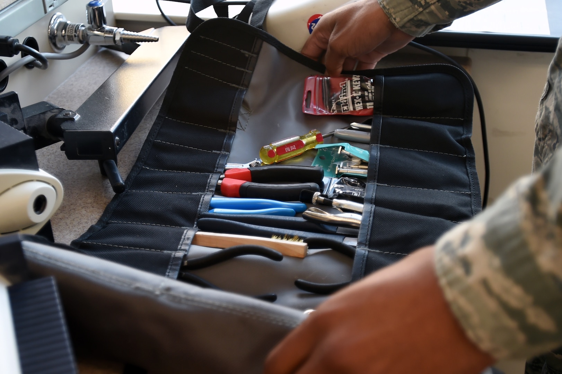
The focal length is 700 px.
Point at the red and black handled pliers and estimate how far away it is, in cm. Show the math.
Pixel: (271, 182)
Endpoints: (218, 184), (322, 177)
Size in the image = sqrt((322 - 218)^2 + (184 - 177)^2) = 104 px
True size ≈ 10.8 cm
Depth = focal length * true size / size in the image = 700 * 10.8 / 104 = 72.7 cm
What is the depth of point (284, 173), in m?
0.723
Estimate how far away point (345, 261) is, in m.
0.631
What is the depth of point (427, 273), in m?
0.442
